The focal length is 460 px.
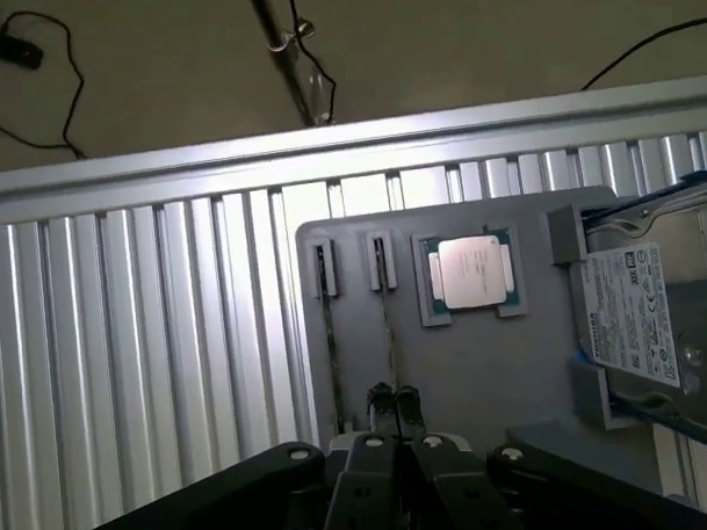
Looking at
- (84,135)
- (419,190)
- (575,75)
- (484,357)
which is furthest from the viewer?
(84,135)

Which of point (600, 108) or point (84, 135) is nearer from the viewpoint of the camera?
point (600, 108)

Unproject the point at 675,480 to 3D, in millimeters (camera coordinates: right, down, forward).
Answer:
(202, 136, 281)

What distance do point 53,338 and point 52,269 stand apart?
0.152ft

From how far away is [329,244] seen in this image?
0.883 feet

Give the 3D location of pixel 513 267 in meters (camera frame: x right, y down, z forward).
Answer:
(0.097, 0.001, 0.276)

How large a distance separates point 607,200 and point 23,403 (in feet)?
1.326

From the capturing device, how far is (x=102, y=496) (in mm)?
294

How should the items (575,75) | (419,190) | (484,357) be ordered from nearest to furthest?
(484,357) → (419,190) → (575,75)

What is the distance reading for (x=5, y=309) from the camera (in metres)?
0.306

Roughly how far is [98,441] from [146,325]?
8.2 cm

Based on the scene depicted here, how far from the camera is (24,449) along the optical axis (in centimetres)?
29.8

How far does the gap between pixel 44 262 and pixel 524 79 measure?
118.4cm

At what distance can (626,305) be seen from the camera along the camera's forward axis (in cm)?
21.7

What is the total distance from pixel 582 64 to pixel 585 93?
1054mm

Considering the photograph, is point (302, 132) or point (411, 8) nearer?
point (302, 132)

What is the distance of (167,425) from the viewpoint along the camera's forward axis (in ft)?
0.975

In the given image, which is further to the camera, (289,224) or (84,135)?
(84,135)

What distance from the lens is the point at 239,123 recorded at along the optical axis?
1.216 metres

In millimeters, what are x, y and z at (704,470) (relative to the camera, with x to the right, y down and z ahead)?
(221, 130, 282)

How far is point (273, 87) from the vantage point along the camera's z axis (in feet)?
4.010

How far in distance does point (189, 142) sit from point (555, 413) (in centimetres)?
117.8

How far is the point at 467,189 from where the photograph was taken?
0.300 metres
